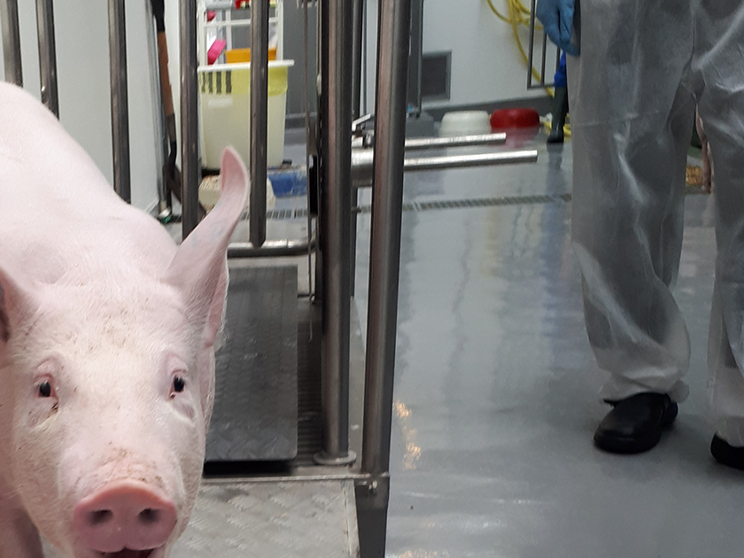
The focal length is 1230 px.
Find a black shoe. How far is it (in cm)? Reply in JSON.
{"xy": [635, 424], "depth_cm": 237.3}
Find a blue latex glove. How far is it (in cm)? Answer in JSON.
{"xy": [557, 11], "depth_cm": 233.1}
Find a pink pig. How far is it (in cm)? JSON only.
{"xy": [53, 355], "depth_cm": 130.4}
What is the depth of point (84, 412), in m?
1.271
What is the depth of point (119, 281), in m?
1.356
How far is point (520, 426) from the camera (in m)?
2.517
